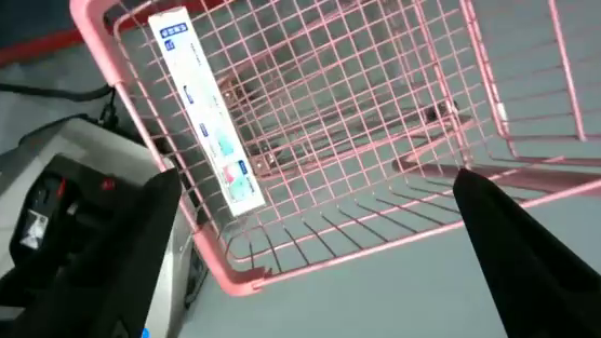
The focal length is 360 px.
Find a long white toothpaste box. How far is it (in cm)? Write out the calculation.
Pixel: (208, 113)
Edge pixels: (189, 117), (223, 103)
Size in pixels = √((223 − 189)² + (117 − 103)²) = 37 px
True size ≈ 4.0 cm
Depth = focal length × true size ÷ size in pixels = 360 × 4.0 ÷ 37 = 38.9 cm
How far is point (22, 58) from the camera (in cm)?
100.2
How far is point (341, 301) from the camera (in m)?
1.199
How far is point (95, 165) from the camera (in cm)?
85.3
